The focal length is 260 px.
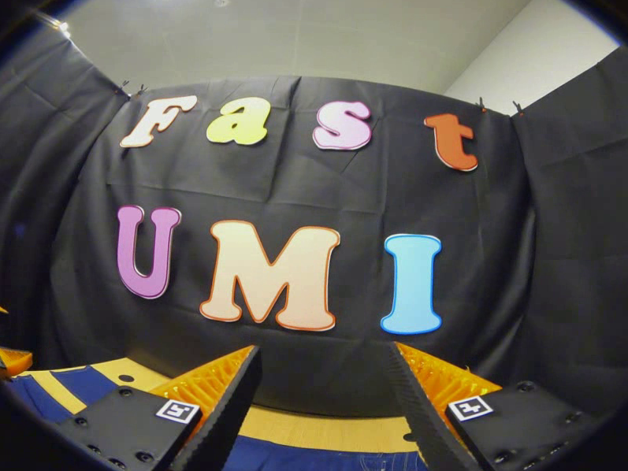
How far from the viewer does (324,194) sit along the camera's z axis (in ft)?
2.178

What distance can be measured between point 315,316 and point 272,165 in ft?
1.573

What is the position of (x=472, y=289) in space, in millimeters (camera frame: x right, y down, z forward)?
(443, 174, 592)

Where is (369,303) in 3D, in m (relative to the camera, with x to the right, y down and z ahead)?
(0.138, 0.193, 0.593)

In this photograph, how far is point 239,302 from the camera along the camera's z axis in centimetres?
60.5

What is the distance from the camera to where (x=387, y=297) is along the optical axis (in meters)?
0.596

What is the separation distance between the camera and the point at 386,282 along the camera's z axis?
60.4 centimetres

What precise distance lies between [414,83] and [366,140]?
1.365m

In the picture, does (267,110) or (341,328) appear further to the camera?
(267,110)

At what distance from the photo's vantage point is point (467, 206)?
2.120 feet

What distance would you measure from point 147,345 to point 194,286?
1.082 feet

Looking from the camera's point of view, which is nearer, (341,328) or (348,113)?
(341,328)

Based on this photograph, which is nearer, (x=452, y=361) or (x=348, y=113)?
(x=452, y=361)

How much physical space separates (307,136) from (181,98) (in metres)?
0.622

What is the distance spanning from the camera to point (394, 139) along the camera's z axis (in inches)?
27.79

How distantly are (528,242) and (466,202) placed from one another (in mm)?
294

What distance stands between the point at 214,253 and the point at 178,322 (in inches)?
10.31

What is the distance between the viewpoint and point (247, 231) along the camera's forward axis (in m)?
0.640

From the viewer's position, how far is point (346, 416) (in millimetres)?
556

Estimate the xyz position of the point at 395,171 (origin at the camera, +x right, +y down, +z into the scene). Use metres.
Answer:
(0.234, -0.210, 0.676)

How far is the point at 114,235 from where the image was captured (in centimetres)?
64.5
